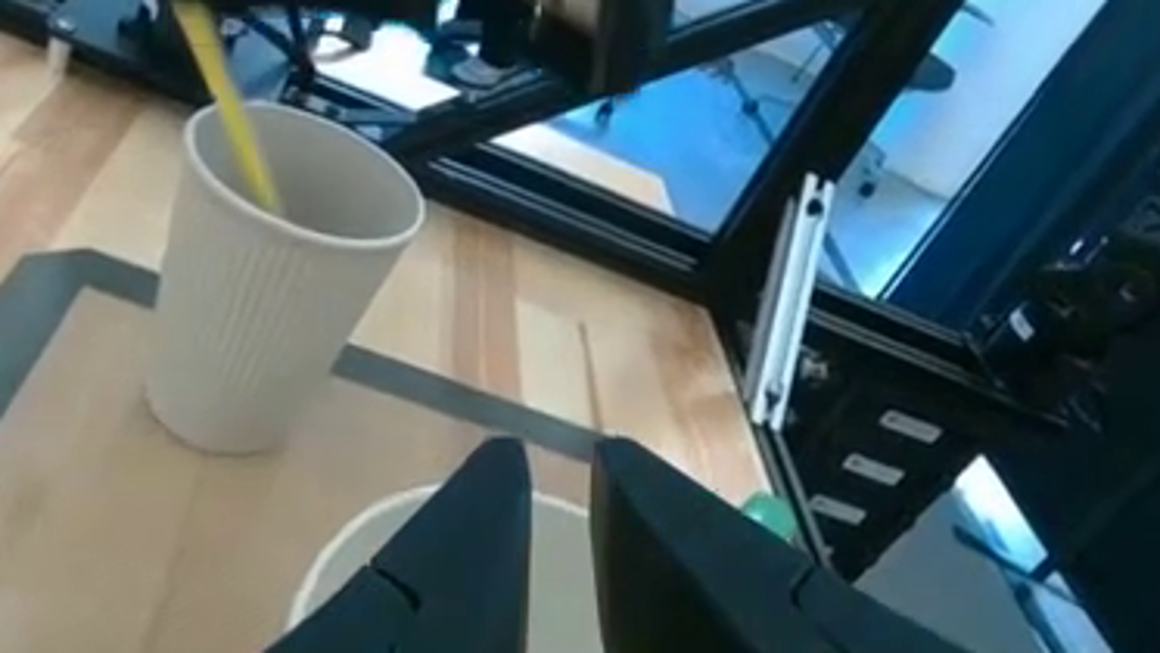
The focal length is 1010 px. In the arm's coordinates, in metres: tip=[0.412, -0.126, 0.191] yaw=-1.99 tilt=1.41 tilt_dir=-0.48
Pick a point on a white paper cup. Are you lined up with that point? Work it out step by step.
White paper cup: at (265, 306)
Going straight down, the gripper lands: below the picture
Gap right in the picture ≈ -0.039 m
Gap up in the picture ≈ 0.209 m
Picture right, in the arm's axes = (cos(yaw), sin(yaw)) = (cos(-1.99), sin(-1.99)) = (-0.407, -0.913)
Picture up, in the arm's axes = (-sin(yaw), cos(yaw)) = (0.913, -0.407)
Move = gap right · picture right + gap up · picture up = -0.039 · (-0.407, -0.913) + 0.209 · (0.913, -0.407) = (0.207, -0.049) m
Target = tip + move = (0.412, -0.126) + (0.207, -0.049) = (0.619, -0.175) m
Distance to move = √(0.207² + (-0.049)²) = 0.213 m
Lined up (within 0.02 m)? 0.213 ≥ 0.02, so no
